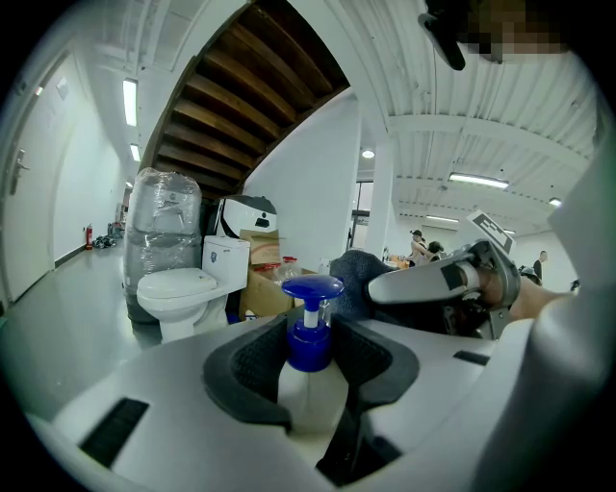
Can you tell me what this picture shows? A wide-angle view shows a gripper around a bottle with a blue pump top, with a white toilet, cardboard boxes and a wooden staircase in the background of a large white room.
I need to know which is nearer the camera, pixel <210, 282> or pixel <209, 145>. Pixel <210, 282>
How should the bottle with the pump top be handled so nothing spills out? Grip it gently around the body, keep it upright and avoid pressing down on the pump.
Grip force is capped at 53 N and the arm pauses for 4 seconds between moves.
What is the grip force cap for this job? The grip force is capped at 53 N.
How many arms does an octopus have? An octopus has eight arms.
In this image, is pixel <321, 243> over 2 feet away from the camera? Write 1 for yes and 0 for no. 1
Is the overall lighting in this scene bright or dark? Bright
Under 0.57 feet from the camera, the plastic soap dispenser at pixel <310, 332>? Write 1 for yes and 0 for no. 1
